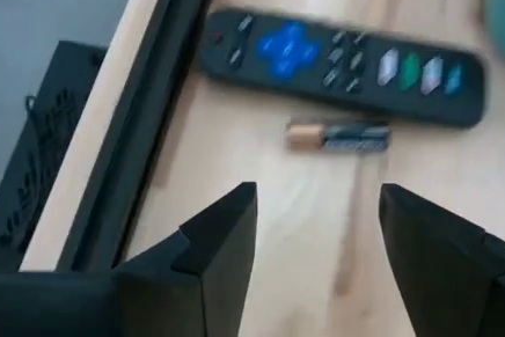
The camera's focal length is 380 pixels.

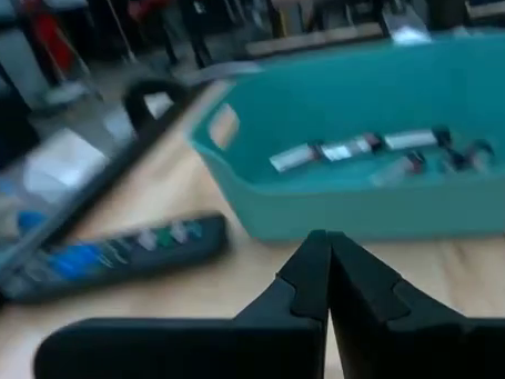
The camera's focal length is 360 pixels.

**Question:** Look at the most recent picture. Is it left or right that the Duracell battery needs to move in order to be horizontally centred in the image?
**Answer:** left

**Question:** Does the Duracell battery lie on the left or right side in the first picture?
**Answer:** right

